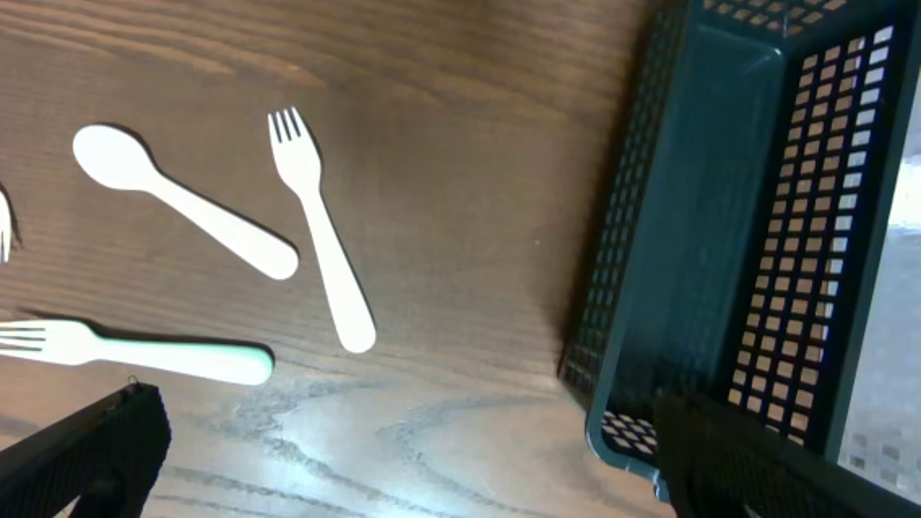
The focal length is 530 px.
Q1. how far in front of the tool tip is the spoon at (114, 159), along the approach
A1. 240 mm

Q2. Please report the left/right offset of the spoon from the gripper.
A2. left by 181 mm

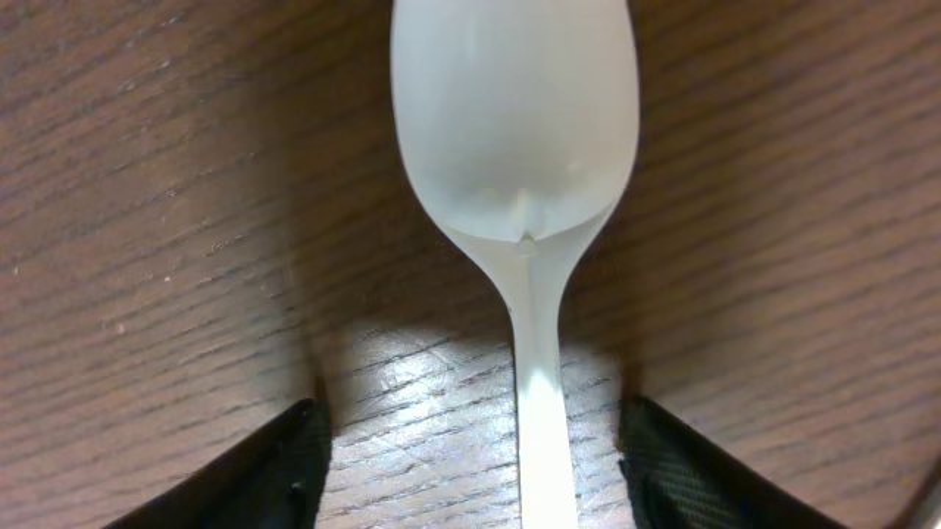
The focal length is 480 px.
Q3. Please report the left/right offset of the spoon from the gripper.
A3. right by 7 mm

